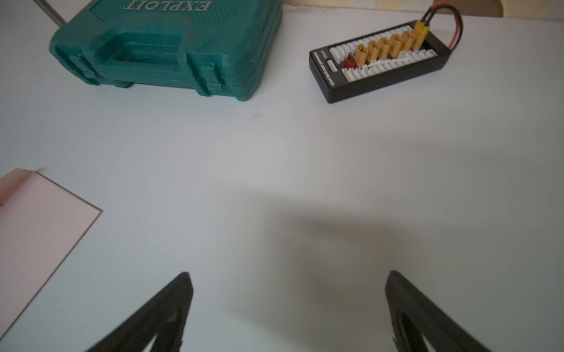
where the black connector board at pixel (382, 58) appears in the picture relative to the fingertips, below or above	above
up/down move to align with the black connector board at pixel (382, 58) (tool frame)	96mm up
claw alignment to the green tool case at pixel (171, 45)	129mm to the left, then 108mm up
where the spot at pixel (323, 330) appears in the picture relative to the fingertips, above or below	below
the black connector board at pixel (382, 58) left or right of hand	right
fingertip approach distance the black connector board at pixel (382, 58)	182mm
